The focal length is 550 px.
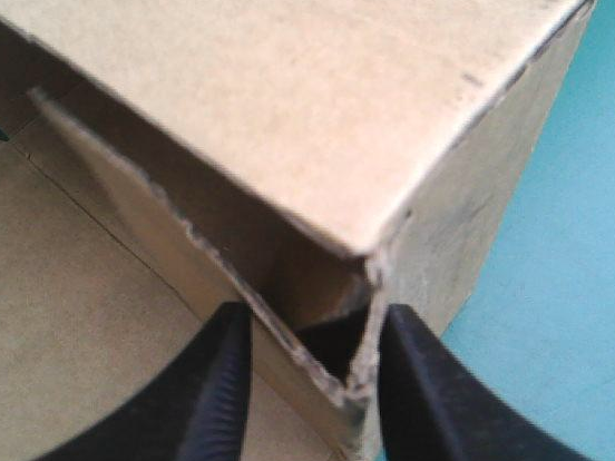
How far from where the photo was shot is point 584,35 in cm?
34.4

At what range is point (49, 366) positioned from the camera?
0.281 m

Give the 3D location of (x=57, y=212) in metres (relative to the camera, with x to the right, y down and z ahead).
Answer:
(-0.142, -0.011, 0.316)

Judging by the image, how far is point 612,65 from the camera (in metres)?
0.332

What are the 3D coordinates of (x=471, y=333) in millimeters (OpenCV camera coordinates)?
(79, 49, 269)

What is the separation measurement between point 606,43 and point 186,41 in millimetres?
321

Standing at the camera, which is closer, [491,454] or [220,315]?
[491,454]

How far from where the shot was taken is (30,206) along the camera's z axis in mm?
318

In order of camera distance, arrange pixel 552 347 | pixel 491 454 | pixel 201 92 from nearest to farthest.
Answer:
pixel 491 454 < pixel 201 92 < pixel 552 347

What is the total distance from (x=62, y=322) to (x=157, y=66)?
8.75 inches

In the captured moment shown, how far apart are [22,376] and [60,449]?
9.59 inches

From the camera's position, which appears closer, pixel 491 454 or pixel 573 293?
pixel 491 454

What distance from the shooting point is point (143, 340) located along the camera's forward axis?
0.279m

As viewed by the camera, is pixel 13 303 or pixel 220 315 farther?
pixel 13 303

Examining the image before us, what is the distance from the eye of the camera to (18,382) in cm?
27.8

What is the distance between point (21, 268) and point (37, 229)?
0.91 inches

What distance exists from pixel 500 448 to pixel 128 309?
0.246 m

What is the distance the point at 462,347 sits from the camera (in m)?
0.266

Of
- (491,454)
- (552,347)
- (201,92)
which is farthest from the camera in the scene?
(552,347)

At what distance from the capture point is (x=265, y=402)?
0.847 ft

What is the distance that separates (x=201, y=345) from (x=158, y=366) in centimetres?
18.7

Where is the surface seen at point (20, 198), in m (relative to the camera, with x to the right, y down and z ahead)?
(-0.165, -0.019, 0.320)

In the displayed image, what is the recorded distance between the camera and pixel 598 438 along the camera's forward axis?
245 mm
